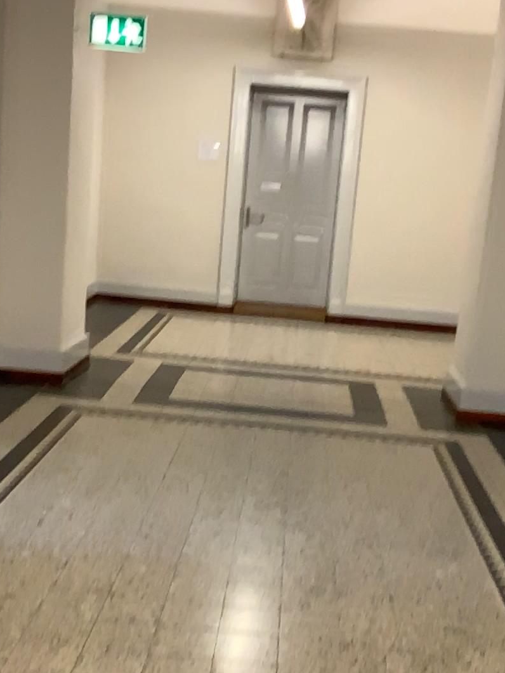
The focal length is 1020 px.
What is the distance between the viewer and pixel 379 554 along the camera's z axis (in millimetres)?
4071

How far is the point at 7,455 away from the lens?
4931 mm

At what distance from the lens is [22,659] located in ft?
9.84

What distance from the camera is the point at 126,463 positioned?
4964 mm

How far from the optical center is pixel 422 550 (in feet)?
13.7

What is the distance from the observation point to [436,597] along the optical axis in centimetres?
371

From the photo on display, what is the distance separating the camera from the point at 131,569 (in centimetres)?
374
